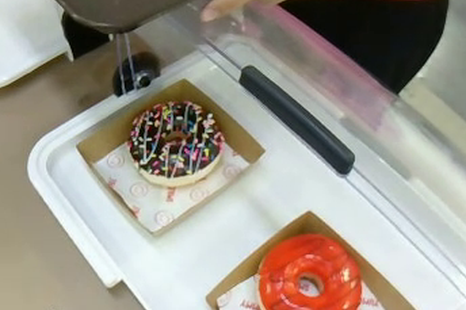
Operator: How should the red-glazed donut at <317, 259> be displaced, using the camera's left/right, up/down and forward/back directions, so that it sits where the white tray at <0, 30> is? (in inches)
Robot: left: 14.7; up: 11.2; forward: 8.3
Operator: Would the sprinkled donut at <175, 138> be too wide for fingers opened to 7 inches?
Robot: No
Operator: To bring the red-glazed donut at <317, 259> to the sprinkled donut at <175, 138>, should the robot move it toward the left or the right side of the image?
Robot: left
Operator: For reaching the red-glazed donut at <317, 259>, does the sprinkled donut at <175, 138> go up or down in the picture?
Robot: down
